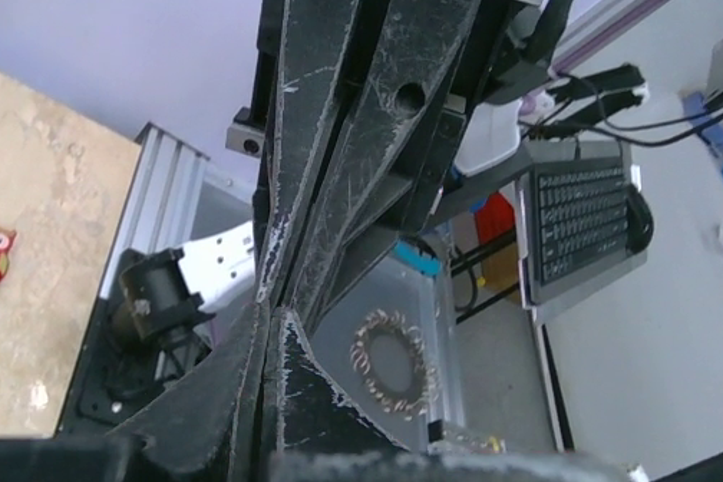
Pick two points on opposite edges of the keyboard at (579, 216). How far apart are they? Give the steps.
True size: about 12.8 cm
Endpoints: (575, 161), (584, 267)
Size in pixels = sqrt((584 - 575)^2 + (267 - 161)^2) = 106 px
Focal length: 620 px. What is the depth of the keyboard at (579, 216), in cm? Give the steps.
Depth = focal length * true size / size in pixels = 620 * 12.8 / 106 = 74.9 cm
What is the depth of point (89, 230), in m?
0.71
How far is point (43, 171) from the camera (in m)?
0.71
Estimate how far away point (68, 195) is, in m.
0.72
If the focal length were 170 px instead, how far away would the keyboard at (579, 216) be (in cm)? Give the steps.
Depth = focal length * true size / size in pixels = 170 * 12.8 / 106 = 20.5 cm
